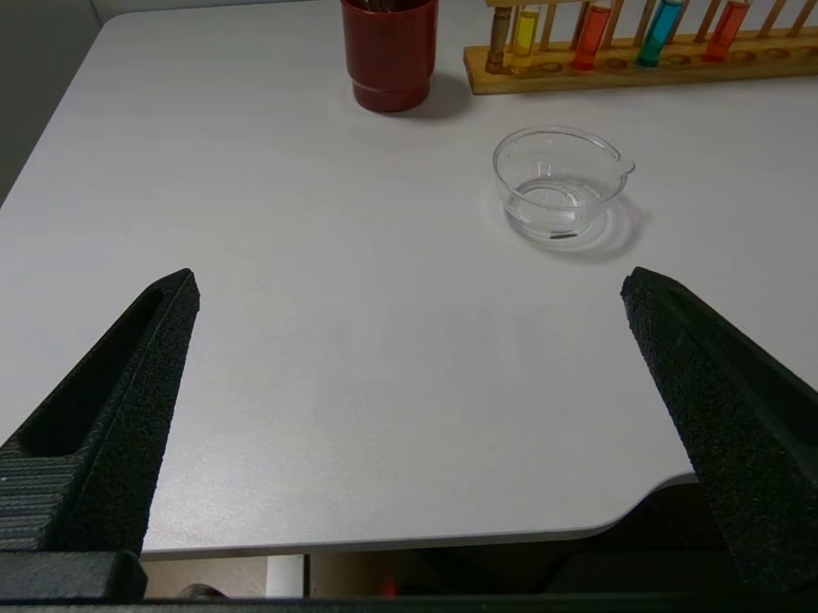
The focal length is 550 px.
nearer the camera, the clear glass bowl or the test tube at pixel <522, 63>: the clear glass bowl
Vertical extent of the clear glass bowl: 3 centimeters
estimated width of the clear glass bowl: 9 centimeters
